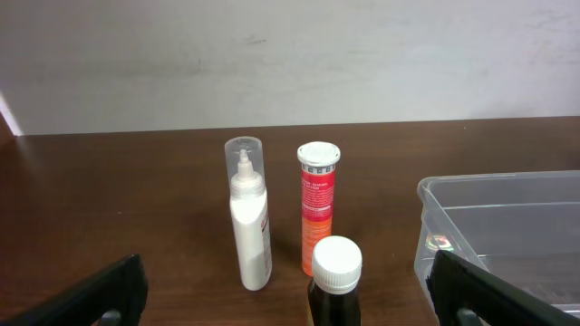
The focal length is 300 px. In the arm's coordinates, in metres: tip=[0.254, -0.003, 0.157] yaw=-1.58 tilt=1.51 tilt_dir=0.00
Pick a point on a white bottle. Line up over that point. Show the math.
White bottle: pixel (248, 199)
Spot straight below the gripper: below the image
Offset right in the image ~ -0.036 m
Offset up in the image ~ 0.130 m
Image right, in the arm's axes = (cos(yaw), sin(yaw)) = (cos(-1.58), sin(-1.58)) = (-0.009, -1.000)
Image up, in the arm's axes = (-sin(yaw), cos(yaw)) = (1.000, -0.009)
Move = offset right * image right + offset up * image up = -0.036 * (-0.009, -1.000) + 0.130 * (1.000, -0.009) = (0.130, 0.035) m
Target = tip + move = (0.254, -0.003) + (0.130, 0.035) = (0.384, 0.032) m
Length of the move = sqrt(0.130**2 + 0.035**2) = 0.135 m
Already lined up (within 0.02 m)? 0.135 >= 0.02, so no
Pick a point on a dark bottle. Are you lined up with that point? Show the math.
Dark bottle: pixel (337, 257)
Spot straight below the gripper: below the image
Offset right in the image ~ 0.027 m
Offset up in the image ~ 0.058 m
Image right, in the arm's axes = (cos(yaw), sin(yaw)) = (cos(-1.58), sin(-1.58)) = (-0.009, -1.000)
Image up, in the arm's axes = (-sin(yaw), cos(yaw)) = (1.000, -0.009)
Move = offset right * image right + offset up * image up = 0.027 * (-0.009, -1.000) + 0.058 * (1.000, -0.009) = (0.058, -0.028) m
Target = tip + move = (0.254, -0.003) + (0.058, -0.028) = (0.312, -0.031) m
Length of the move = sqrt(0.058**2 + (-0.028)**2) = 0.064 m
Lined up (within 0.02 m)? 0.064 >= 0.02, so no
